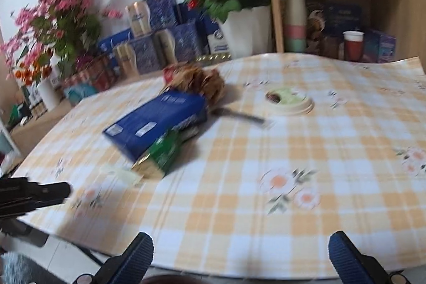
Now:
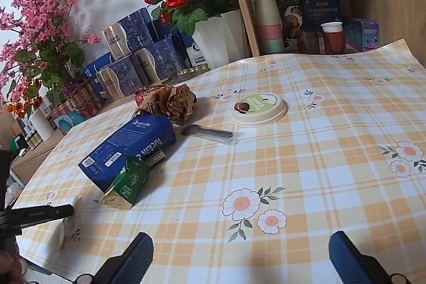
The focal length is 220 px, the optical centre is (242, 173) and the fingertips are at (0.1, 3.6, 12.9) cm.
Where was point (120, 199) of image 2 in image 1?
[152, 169]
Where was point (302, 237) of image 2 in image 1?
[334, 214]
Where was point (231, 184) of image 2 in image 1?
[267, 163]
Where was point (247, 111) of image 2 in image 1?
[279, 102]
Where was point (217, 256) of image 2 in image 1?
[258, 226]
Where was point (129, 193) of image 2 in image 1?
[165, 162]
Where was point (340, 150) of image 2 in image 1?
[361, 146]
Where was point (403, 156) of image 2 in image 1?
[413, 159]
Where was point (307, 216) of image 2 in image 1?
[336, 197]
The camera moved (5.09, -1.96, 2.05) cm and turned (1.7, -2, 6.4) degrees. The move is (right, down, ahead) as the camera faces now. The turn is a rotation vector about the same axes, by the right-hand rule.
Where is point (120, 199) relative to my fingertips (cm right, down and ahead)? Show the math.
Same point in image 1: (152, 169)
Lens distortion: too large to triangulate
Depth ≈ 24.3 cm
Right of the camera ≈ -15.2 cm
Down from the camera ≈ 3.3 cm
Offset = (right, down, depth) − fingertips = (-15.2, 3.3, 24.3) − (0.1, 3.6, 12.9) = (-15.3, -0.3, 11.4) cm
Between the fingers? no
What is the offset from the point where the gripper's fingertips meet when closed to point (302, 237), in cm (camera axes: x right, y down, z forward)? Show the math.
Same point in image 1: (334, 214)
Lens distortion: too large to triangulate
Depth ≈ 17.7 cm
Right of the camera ≈ 5.1 cm
Down from the camera ≈ 5.4 cm
Offset = (right, down, depth) − fingertips = (5.1, 5.4, 17.7) − (0.1, 3.6, 12.9) = (5.0, 1.8, 4.8) cm
Between the fingers? no
